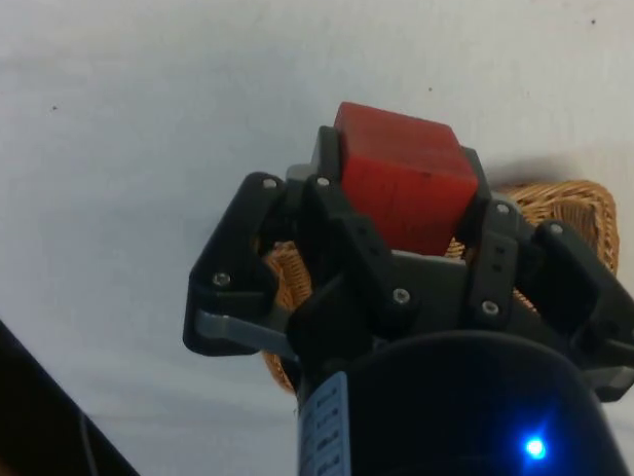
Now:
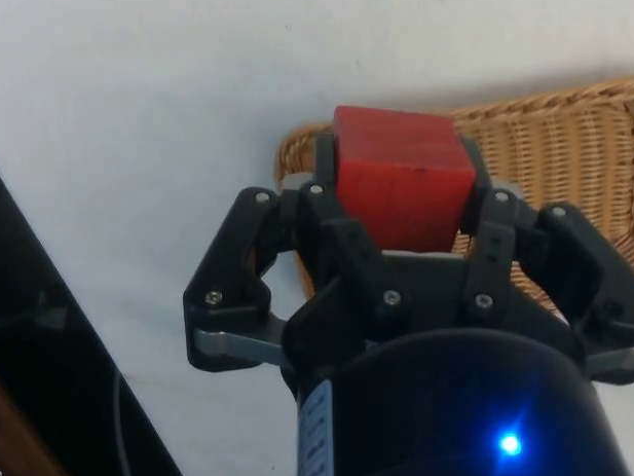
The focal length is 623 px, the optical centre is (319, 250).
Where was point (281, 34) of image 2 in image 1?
[227, 155]
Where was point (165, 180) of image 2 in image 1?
[131, 279]
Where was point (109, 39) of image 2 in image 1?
[64, 169]
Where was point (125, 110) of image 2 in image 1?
[86, 225]
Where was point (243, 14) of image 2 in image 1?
[190, 142]
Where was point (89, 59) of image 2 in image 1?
[47, 186]
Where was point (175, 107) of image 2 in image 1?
[134, 220]
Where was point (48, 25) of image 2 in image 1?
[4, 161]
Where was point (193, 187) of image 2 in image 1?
[158, 283]
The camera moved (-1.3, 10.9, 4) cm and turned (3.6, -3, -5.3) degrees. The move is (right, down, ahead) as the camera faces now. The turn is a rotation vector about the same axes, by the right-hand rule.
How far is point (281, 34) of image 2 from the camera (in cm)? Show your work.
Match in image 1: (227, 155)
Lens distortion: small
Without the rotation = (227, 155) rotated by (-3.6, 3, 5.3) degrees = (268, 189)
Parallax in y = 189 - 34 = 155 px
Pixels from centre = 189 - 250 = -61 px
Depth = (focal length × move down - pixels from centre × move ahead) / parallax = (623 × 10.9 - (-61) × 4) / 155 = (6790.7 - (-244)) / 155 = 7034.7 / 155 = 45.4 cm
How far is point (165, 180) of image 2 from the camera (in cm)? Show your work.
Match in image 1: (131, 279)
Lens distortion: small
Without the rotation = (131, 279) rotated by (-3.6, 3, 5.3) degrees = (162, 302)
Parallax in y = 302 - 180 = 122 px
Pixels from centre = 302 - 250 = 52 px
Depth = (focal length × move down - pixels from centre × move ahead) / parallax = (623 × 10.9 - 52 × 4) / 122 = (6790.7 - 208) / 122 = 6582.7 / 122 = 54.0 cm
